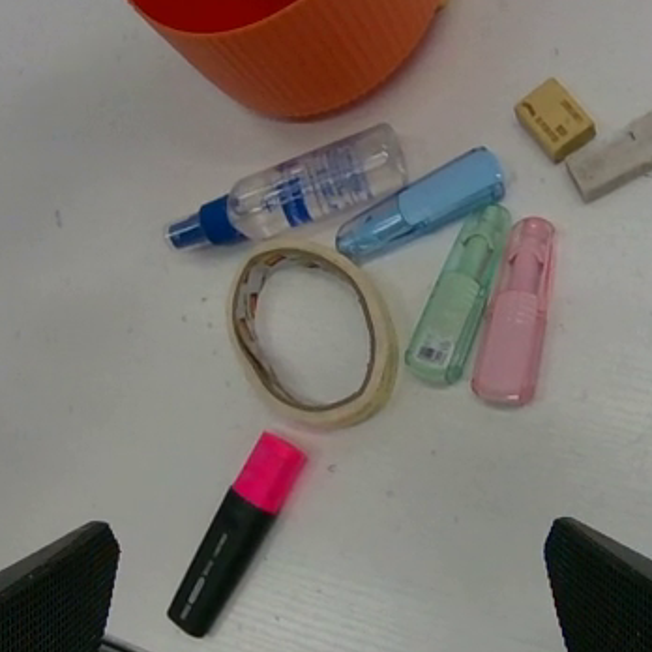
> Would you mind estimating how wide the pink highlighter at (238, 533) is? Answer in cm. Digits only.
2.5
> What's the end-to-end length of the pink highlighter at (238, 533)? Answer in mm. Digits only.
105
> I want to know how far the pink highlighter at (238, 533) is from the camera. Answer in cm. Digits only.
35.0
